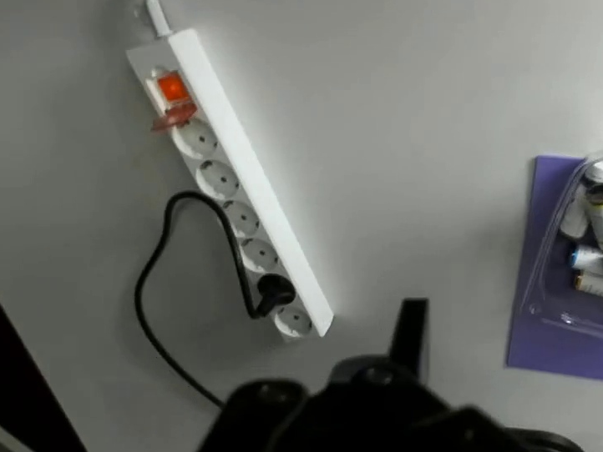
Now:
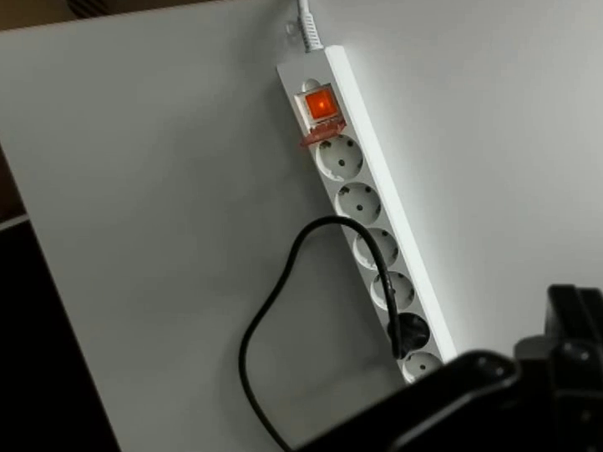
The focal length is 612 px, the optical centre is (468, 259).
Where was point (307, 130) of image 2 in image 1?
[162, 111]
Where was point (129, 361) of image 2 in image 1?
[36, 300]
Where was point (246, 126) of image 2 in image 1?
[114, 98]
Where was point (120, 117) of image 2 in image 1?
out of view
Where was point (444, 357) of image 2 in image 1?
[312, 313]
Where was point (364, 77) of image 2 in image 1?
[219, 59]
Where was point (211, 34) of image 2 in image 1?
[68, 10]
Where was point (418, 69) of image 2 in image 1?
[268, 54]
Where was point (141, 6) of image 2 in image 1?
out of view
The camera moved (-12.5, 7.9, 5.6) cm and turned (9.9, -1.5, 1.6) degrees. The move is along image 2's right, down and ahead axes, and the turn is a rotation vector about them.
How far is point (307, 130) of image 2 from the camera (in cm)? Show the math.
Same point in image 1: (162, 111)
Lens distortion: small
Corrected for the turn = (162, 111) rotated by (-9.9, 1.5, -1.6) degrees = (187, 229)
Disparity in x = 187 - 307 = -120 px
Pixels from centre = 187 - 468 = -281 px
Depth = (focal length * move right - pixels from centre * move ahead) / disparity = (612 * (-12.5) - (-281) * 5.6) / (-120) = (-7650 - (-1573.6)) / (-120) = -6076.4 / (-120) = 50.6 cm
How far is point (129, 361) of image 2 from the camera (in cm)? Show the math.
Same point in image 1: (36, 300)
Lens distortion: small
Corrected for the turn = (36, 300) rotated by (-9.9, 1.5, -1.6) degrees = (51, 419)
Disparity in x = 51 - 129 = -78 px
Pixels from centre = 51 - 468 = -417 px
Depth = (focal length * move right - pixels from centre * move ahead) / disparity = (612 * (-12.5) - (-417) * 5.6) / (-78) = (-7650 - (-2335.2)) / (-78) = -5314.8 / (-78) = 68.1 cm
